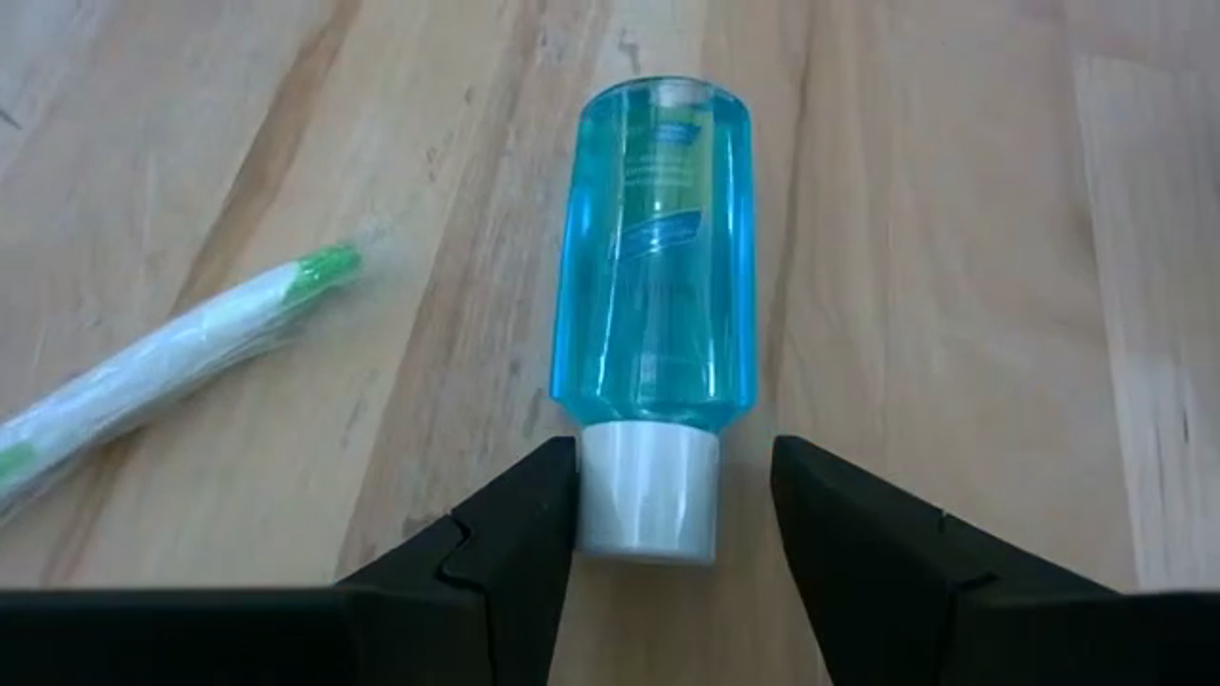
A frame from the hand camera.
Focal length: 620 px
| the small blue toothpaste tube width, estimated | 34 millimetres |
| the wrapped toothbrush at (155, 372) / the small blue toothpaste tube at (650, 286) distance | 92 millimetres |
| the small blue toothpaste tube distance from lens | 104 millimetres |
